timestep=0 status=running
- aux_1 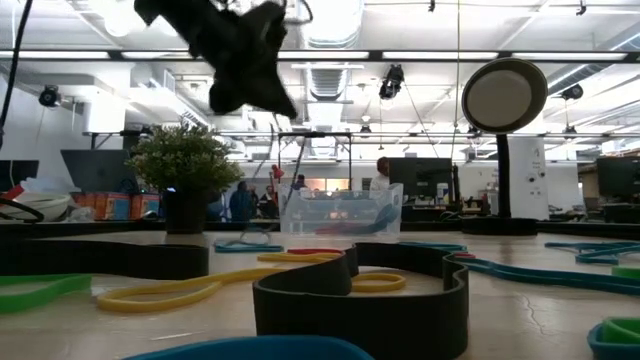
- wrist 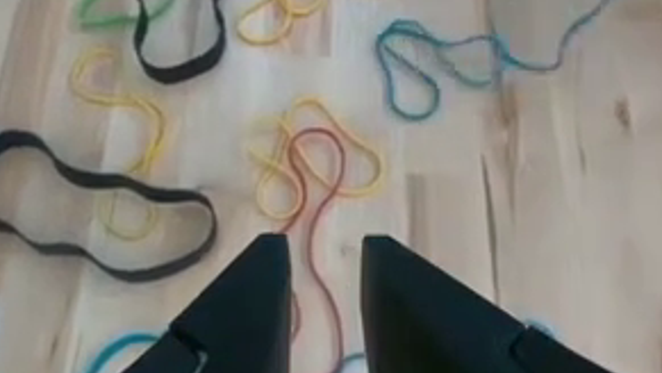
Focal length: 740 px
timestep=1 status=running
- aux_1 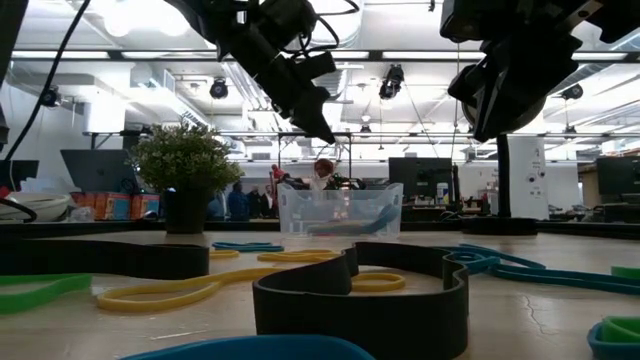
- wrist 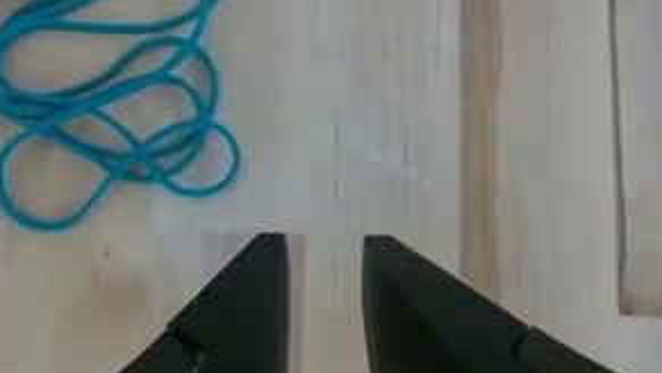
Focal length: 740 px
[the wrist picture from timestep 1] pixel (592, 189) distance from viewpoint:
21.6 centimetres
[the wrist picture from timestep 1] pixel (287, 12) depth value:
21.5 centimetres
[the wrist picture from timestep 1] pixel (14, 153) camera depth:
20.6 centimetres
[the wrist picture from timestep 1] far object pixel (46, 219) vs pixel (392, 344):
Pixel (46, 219)
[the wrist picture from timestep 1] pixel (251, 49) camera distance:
21.3 centimetres
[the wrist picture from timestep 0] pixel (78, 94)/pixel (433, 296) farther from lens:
Pixel (78, 94)
